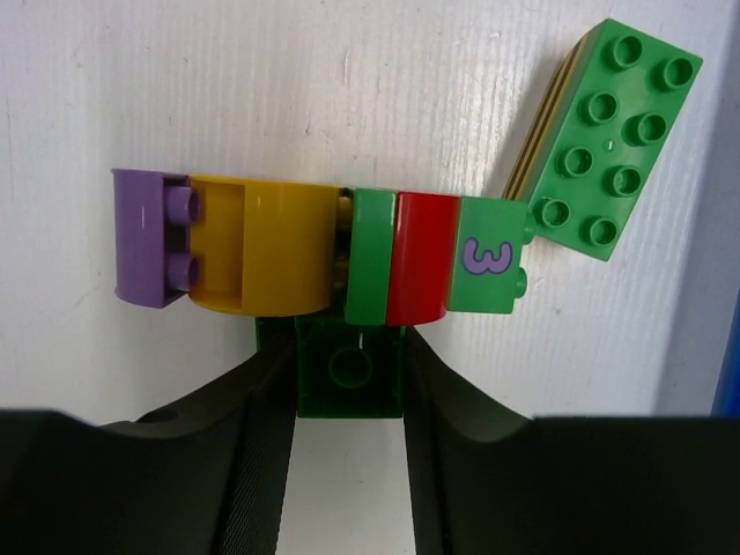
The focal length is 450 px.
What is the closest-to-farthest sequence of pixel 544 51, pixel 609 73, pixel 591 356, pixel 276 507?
pixel 276 507
pixel 609 73
pixel 544 51
pixel 591 356

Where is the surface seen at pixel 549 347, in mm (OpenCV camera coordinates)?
(70, 25, 176)

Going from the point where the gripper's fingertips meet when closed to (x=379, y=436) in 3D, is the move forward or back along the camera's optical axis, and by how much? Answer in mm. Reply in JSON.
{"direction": "forward", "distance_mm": 34}

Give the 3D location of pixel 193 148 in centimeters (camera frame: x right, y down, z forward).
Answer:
(-6.2, -4.8, 15.8)

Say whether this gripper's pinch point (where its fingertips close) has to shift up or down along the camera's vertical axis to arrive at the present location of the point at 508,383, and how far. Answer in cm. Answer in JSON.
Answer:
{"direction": "down", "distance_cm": 2.3}

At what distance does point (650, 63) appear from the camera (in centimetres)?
12.9

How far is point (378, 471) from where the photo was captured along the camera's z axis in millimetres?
186

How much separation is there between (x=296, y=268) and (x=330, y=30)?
0.092 metres

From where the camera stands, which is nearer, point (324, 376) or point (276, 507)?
point (276, 507)

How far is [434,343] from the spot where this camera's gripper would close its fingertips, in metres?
0.041

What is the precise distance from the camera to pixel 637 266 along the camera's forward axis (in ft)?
0.558

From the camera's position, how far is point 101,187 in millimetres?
160

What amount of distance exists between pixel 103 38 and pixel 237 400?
0.139 meters

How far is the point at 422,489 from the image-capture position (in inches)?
3.30

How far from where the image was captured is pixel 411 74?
0.506ft

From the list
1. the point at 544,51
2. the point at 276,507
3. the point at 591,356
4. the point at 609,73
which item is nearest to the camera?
the point at 276,507

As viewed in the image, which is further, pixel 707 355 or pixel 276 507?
pixel 707 355

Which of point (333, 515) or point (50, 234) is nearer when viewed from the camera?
point (50, 234)

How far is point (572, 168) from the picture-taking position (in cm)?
13.4

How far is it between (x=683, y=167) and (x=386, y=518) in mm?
180

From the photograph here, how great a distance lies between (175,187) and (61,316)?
102mm

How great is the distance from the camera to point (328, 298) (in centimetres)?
11.9

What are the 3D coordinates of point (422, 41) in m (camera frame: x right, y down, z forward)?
(0.018, -0.082, 0.152)

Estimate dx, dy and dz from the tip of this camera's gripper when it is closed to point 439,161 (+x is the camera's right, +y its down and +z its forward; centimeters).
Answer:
(3.1, -6.0, 1.1)

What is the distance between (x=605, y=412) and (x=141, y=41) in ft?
0.724

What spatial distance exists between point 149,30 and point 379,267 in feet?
0.392

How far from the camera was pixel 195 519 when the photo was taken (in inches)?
2.49
